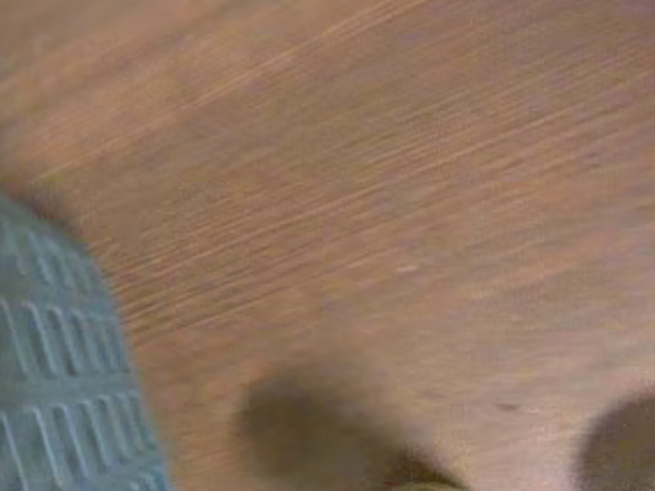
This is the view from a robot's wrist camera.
The distance from the camera to the spot at pixel <363, 452> comes out to 0.360m.
Looking through the camera, the spot at pixel <88, 197> is about 0.387m away.
The z-distance from the camera to the spot at pixel <388, 455> is 0.358m.
The range from the camera to the spot at pixel <273, 266> is 0.373m.
In this image, the depth of the spot at pixel <54, 8> is roughly 0.401m.
The spot at pixel <326, 275> sits 0.371m from the camera.
The distance from the camera to the spot at pixel <404, 356> comes out to 0.363m.
